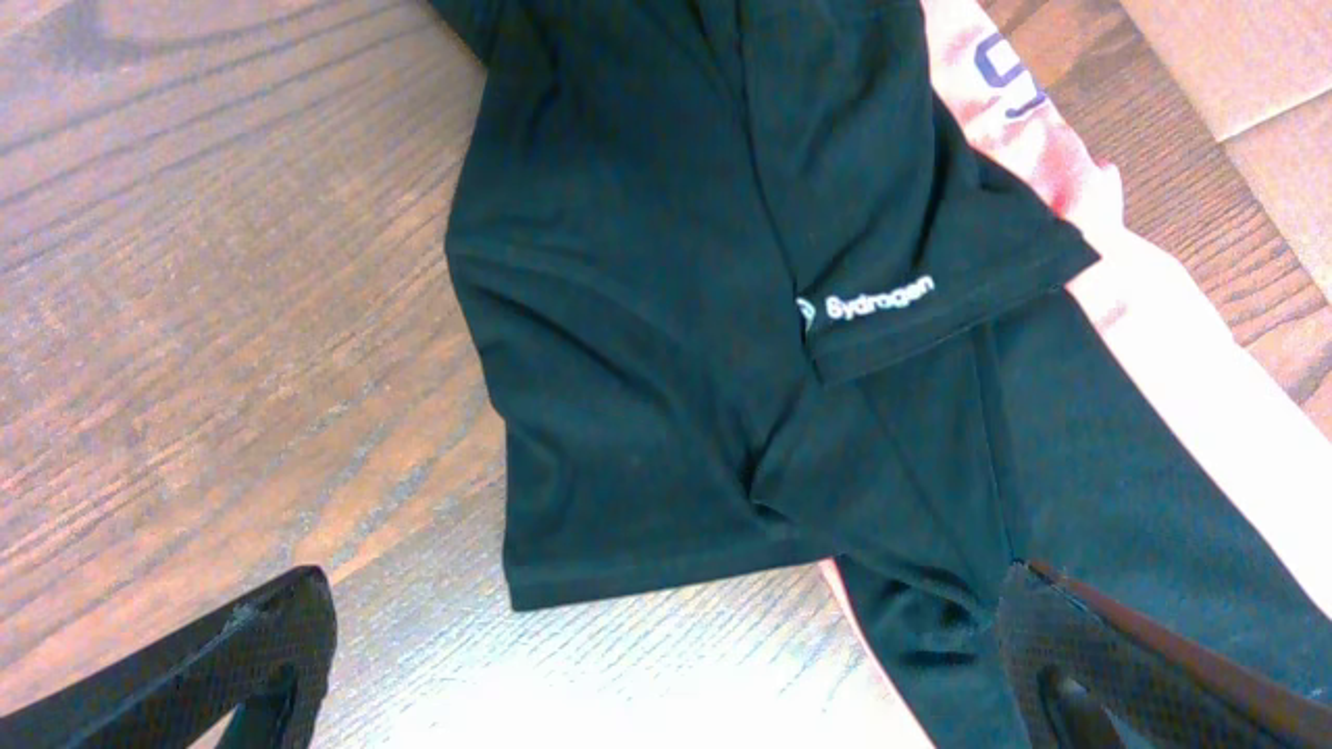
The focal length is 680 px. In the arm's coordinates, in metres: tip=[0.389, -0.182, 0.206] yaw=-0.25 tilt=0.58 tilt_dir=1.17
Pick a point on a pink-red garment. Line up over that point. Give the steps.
Pink-red garment: at (1260, 448)
Where the gripper would land: (614, 516)
Gap right in the image ≈ 0.321 m
Gap up in the image ≈ 0.033 m
Image right, in the arm's axes = (cos(yaw), sin(yaw)) = (cos(-0.25), sin(-0.25)) = (0.969, -0.247)
Image up, in the arm's axes = (-sin(yaw), cos(yaw)) = (0.247, 0.969)
Move = gap right * image right + gap up * image up = 0.321 * (0.969, -0.247) + 0.033 * (0.247, 0.969) = (0.319, -0.047) m
Target = tip + move = (0.389, -0.182) + (0.319, -0.047) = (0.708, -0.229) m
Distance to move = sqrt(0.319^2 + (-0.047)^2) = 0.322 m
Already lined up (within 0.02 m)? 0.322 >= 0.02, so no
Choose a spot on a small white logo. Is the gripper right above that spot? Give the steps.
Small white logo: at (843, 308)
Where the gripper would land: (614, 516)
Gap right in the image ≈ 0.100 m
Gap up in the image ≈ 0.093 m
Image right, in the arm's axes = (cos(yaw), sin(yaw)) = (cos(-0.25), sin(-0.25)) = (0.969, -0.247)
Image up, in the arm's axes = (-sin(yaw), cos(yaw)) = (0.247, 0.969)
Move = gap right * image right + gap up * image up = 0.100 * (0.969, -0.247) + 0.093 * (0.247, 0.969) = (0.120, 0.065) m
Target = tip + move = (0.389, -0.182) + (0.120, 0.065) = (0.509, -0.117) m
Distance to move = sqrt(0.120^2 + 0.065^2) = 0.136 m
Lined up (within 0.02 m)? 0.136 >= 0.02, so no
